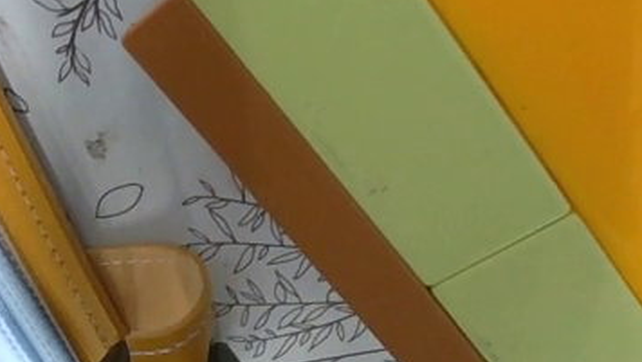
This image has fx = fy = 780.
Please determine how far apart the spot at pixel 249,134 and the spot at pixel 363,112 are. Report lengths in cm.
1.3 cm
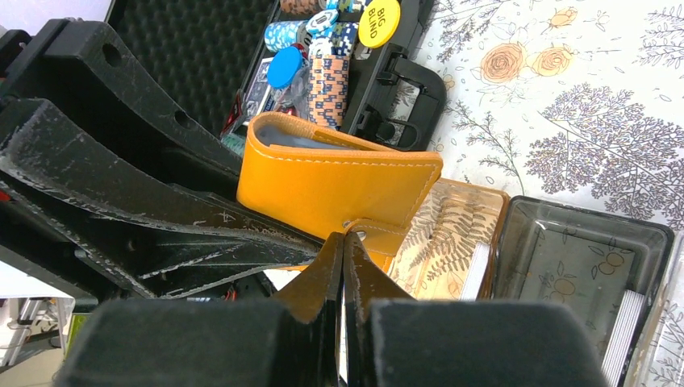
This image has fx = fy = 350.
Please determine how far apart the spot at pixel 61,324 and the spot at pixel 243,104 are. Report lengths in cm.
84.6 cm
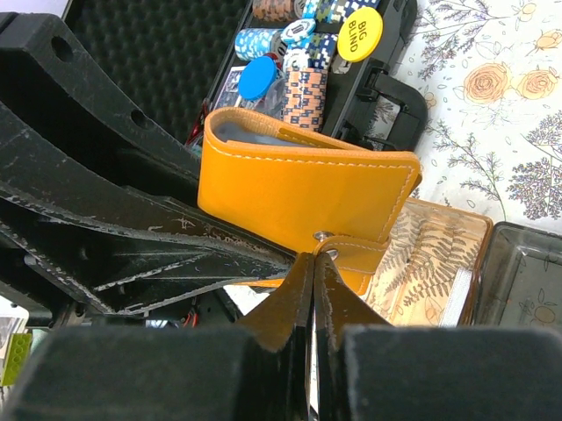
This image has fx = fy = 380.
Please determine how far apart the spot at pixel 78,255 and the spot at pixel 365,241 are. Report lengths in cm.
10.5 cm
